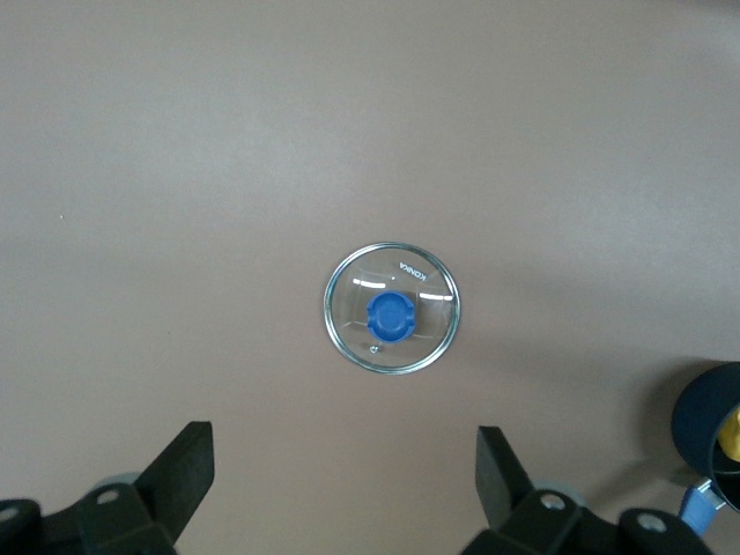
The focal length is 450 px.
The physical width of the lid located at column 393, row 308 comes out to 0.173 metres.
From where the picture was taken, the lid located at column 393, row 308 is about 0.524 metres away.
